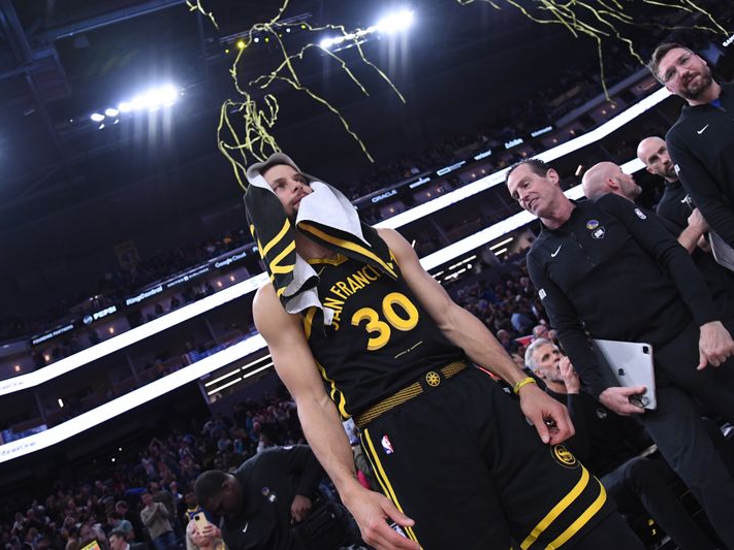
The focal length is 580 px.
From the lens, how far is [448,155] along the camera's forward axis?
30.3m

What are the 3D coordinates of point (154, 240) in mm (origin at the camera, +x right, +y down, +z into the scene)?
(-10218, -1637, 27963)

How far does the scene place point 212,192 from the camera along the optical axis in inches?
1100

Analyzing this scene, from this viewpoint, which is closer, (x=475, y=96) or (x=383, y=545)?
(x=383, y=545)

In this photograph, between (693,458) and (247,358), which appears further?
(247,358)

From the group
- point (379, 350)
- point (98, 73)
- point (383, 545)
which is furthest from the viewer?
point (98, 73)

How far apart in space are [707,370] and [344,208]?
5.85 ft

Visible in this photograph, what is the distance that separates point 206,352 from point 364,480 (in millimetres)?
19556

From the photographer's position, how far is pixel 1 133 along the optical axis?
17409 millimetres

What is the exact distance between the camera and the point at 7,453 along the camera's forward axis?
19212mm

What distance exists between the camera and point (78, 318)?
22594 mm

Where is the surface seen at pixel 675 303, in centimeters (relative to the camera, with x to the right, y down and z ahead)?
(147, 14, 280)

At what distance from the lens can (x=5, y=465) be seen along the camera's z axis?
1977 cm

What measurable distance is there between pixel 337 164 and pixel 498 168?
8.31 metres

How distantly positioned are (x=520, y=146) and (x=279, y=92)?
1256 centimetres

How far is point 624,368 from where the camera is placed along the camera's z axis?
2809 millimetres

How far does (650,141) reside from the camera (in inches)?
163

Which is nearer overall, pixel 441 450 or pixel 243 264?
pixel 441 450

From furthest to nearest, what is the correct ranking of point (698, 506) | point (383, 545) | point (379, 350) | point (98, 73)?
point (98, 73), point (698, 506), point (379, 350), point (383, 545)

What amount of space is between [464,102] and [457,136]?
1.91 m

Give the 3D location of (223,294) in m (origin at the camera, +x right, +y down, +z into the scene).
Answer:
(-5.69, 0.78, 23.12)

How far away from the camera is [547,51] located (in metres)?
31.6

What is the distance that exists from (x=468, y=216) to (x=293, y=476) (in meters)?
27.5
